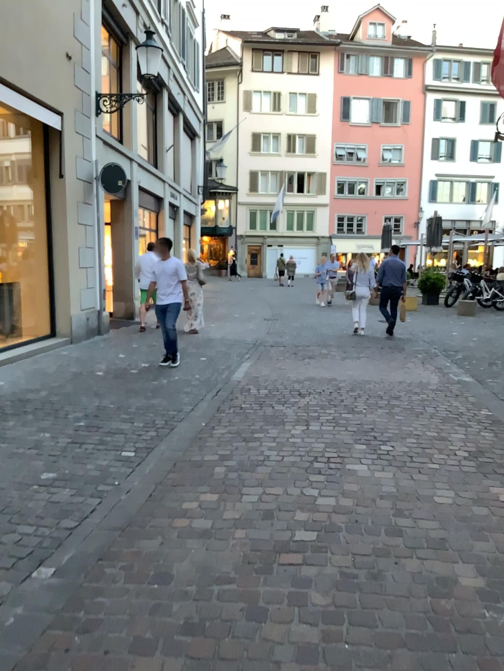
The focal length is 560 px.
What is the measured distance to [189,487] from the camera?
3.43 metres

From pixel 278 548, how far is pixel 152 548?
23.7 inches

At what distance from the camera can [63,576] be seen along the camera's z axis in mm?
2457

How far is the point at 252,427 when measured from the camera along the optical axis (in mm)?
4688

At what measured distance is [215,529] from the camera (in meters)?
2.86

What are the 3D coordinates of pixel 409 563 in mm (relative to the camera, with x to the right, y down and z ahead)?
(709, 1054, 2514)

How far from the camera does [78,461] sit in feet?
12.6

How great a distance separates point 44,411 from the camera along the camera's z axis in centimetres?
497

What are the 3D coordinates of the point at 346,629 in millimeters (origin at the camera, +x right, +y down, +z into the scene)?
(349, 1102, 2055)

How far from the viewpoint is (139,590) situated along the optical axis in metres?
2.33

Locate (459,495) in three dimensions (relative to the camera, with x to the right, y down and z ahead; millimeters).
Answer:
(1210, 973, 3264)

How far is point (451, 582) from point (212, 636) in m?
1.04

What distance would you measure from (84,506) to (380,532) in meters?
1.64

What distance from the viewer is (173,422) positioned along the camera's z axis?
15.9 feet

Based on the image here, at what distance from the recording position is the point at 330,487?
11.1ft

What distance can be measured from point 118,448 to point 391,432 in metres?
2.12

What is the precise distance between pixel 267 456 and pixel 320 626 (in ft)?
6.26
